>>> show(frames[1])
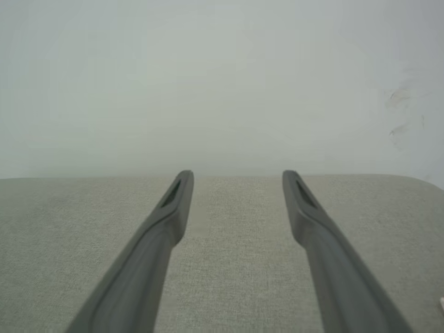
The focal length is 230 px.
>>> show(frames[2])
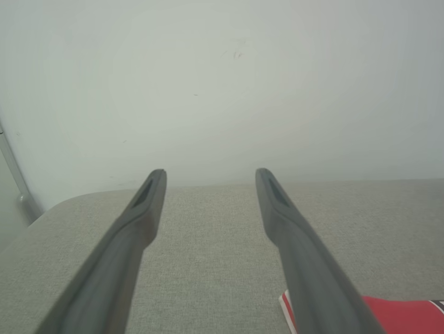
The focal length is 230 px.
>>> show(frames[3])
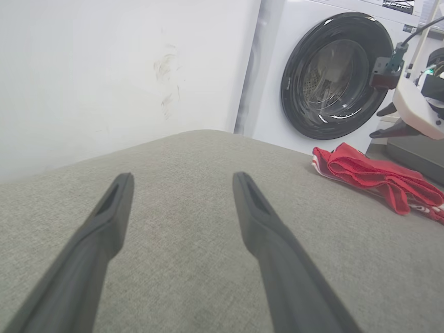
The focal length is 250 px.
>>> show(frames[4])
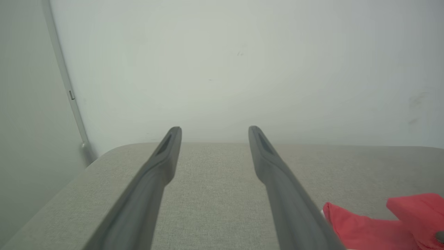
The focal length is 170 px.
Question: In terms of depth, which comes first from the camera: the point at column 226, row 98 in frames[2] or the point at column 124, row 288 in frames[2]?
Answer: point at column 124, row 288 in frames[2]

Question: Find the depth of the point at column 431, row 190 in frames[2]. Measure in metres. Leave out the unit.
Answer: 0.424

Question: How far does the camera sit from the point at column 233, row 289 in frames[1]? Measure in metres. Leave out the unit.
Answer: 0.237

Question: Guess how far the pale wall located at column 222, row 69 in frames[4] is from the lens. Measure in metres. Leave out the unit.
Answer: 0.623

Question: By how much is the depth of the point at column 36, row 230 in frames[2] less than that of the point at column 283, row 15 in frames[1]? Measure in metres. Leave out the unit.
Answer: 0.084

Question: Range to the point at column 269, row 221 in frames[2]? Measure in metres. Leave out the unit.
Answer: 0.085

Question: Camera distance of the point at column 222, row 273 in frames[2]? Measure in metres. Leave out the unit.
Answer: 0.273

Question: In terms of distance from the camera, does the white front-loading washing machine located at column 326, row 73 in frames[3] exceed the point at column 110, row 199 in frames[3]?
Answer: Yes.

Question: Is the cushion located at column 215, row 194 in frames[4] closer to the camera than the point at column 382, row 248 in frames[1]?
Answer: No.

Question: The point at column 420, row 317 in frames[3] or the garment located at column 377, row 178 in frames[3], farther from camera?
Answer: garment located at column 377, row 178 in frames[3]

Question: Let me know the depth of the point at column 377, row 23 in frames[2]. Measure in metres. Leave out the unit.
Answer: 0.511

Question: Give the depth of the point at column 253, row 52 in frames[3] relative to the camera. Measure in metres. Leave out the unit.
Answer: 1.018

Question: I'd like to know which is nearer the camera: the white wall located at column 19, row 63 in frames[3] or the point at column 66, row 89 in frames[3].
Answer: white wall located at column 19, row 63 in frames[3]

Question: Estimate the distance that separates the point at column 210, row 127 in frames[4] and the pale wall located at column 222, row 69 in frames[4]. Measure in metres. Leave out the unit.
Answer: 0.236

